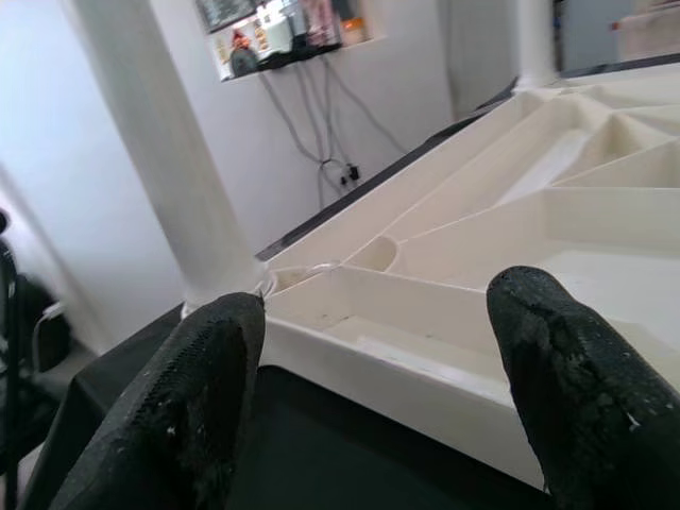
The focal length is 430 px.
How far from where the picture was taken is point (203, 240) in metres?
0.25

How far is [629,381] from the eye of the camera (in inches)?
2.37

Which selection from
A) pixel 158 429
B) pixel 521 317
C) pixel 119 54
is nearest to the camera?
pixel 158 429

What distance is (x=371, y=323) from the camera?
243mm

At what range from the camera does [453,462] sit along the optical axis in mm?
166

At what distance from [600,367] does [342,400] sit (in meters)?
0.16

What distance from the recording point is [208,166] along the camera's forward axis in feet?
0.81

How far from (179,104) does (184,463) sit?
20.9cm

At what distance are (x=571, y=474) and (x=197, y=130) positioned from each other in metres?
0.23

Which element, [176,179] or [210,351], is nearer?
[210,351]

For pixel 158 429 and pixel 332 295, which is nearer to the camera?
pixel 158 429

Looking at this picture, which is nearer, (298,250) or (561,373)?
(561,373)

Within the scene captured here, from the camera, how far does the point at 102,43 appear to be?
0.21 metres

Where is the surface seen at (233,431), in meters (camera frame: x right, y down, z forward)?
(-0.020, 0.034, 0.080)

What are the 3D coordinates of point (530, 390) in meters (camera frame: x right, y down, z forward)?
(0.035, 0.025, 0.079)

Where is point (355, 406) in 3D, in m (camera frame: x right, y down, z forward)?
(0.007, 0.074, 0.207)

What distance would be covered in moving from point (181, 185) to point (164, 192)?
0.033ft

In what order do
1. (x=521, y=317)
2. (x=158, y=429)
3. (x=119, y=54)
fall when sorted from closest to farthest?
(x=158, y=429) < (x=521, y=317) < (x=119, y=54)

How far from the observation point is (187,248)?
253 mm

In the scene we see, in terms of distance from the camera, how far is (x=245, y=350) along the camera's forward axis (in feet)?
0.27

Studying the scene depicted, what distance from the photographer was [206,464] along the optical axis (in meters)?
0.07

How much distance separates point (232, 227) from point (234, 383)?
0.19 metres

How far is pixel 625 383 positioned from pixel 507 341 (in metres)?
0.03
